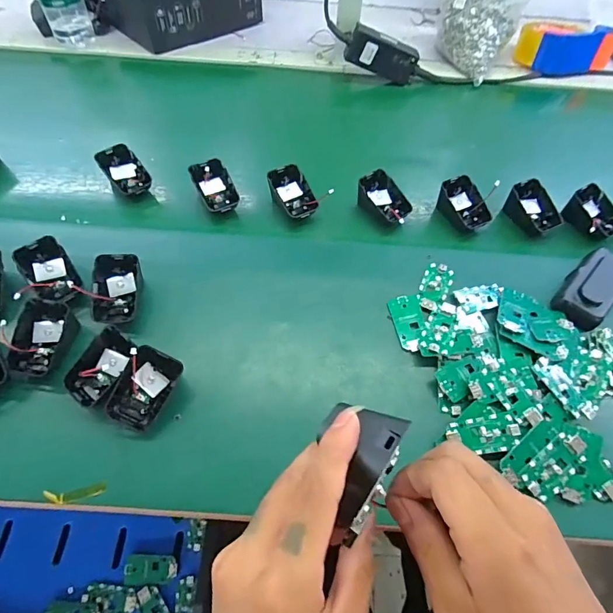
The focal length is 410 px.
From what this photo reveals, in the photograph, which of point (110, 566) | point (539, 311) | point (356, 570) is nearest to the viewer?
point (356, 570)

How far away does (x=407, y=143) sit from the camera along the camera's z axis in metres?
0.78

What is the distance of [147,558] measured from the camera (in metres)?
0.50

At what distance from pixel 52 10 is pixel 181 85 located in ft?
0.74

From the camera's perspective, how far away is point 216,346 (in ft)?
1.38

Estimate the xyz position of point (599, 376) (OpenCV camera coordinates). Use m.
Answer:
(0.282, 0.068, 0.394)

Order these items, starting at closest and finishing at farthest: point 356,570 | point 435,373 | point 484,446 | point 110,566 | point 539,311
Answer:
point 356,570 < point 484,446 < point 435,373 < point 539,311 < point 110,566

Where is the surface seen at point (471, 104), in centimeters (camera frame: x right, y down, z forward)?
(30.5, -37.5, 75.9)

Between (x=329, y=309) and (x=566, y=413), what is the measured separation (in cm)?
24.4

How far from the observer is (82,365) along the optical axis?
37.3 cm

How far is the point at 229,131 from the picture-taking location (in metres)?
0.88

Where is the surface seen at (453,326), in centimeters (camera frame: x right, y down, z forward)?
(15.2, 2.0, 42.3)

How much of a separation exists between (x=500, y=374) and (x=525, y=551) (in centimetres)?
23.7

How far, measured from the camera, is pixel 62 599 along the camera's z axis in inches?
18.96

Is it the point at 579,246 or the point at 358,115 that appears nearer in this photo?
the point at 579,246

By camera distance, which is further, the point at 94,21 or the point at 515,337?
the point at 94,21

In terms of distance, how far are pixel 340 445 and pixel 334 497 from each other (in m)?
0.02

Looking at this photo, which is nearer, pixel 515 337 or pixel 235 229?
pixel 515 337

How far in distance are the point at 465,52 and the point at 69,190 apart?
672 millimetres

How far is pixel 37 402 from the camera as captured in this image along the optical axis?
37.8 cm

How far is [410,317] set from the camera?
17.05 inches

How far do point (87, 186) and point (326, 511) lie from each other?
1.708 feet

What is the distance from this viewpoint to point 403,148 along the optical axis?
78.4 cm
